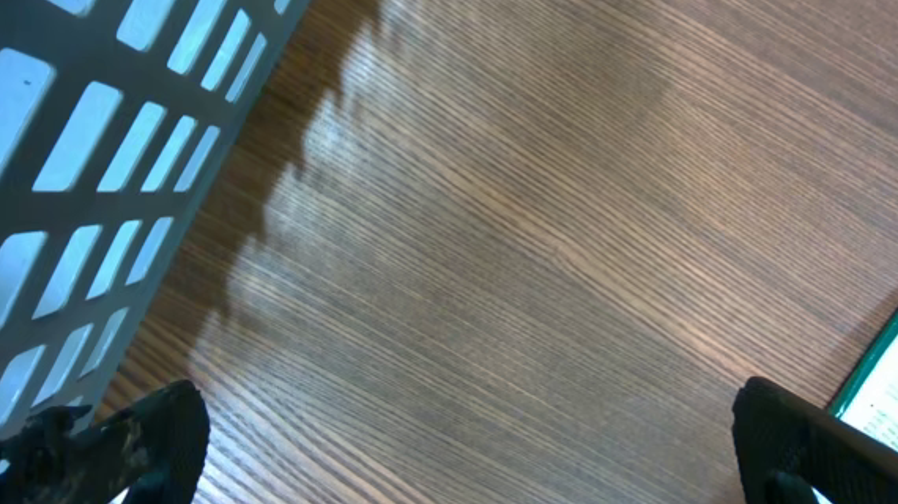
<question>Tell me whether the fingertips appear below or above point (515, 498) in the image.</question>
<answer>above</answer>
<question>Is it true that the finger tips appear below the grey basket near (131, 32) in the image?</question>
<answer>yes</answer>
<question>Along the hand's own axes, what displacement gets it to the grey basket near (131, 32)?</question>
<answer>left 88mm / up 60mm / forward 69mm</answer>
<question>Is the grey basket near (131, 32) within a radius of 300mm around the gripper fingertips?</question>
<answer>yes</answer>
